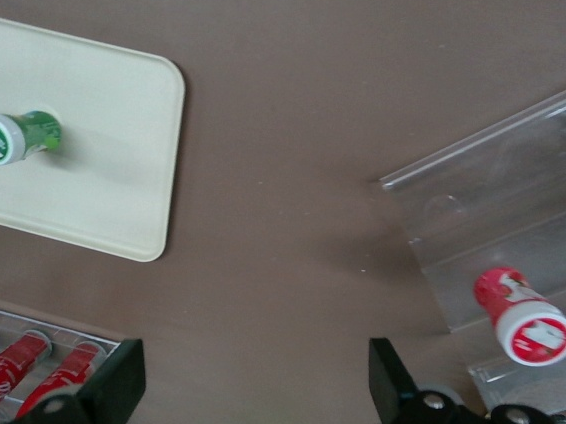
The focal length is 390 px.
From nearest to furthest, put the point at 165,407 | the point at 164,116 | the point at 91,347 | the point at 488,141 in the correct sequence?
the point at 488,141 < the point at 164,116 < the point at 91,347 < the point at 165,407

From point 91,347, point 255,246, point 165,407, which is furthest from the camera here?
point 165,407

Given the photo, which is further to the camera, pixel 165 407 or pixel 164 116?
pixel 165 407

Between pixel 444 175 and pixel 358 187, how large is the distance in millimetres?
100

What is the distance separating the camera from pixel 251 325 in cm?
55.3

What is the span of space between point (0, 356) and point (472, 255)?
648 millimetres

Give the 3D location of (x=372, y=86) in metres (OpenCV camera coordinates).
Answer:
(0.099, -0.140, 0.427)

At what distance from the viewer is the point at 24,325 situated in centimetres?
59.8

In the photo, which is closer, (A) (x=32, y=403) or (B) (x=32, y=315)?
(A) (x=32, y=403)

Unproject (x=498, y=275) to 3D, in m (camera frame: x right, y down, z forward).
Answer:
(0.210, 0.062, 0.374)

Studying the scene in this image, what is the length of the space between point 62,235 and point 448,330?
0.547m

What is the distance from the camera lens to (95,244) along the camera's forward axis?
0.533 meters

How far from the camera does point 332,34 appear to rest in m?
0.413

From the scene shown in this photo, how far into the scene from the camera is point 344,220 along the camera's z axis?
483 millimetres

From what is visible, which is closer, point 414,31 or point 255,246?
point 414,31

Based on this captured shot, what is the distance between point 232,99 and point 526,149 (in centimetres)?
33.9

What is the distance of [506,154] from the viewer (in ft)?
1.423

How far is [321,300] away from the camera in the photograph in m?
0.526

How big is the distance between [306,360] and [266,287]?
0.431 ft

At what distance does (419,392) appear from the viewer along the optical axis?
0.330ft

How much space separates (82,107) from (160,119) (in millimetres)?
101

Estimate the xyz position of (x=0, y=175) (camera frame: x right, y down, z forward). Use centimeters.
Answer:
(-38.3, -5.0, 51.7)

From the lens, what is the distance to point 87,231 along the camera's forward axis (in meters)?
0.530
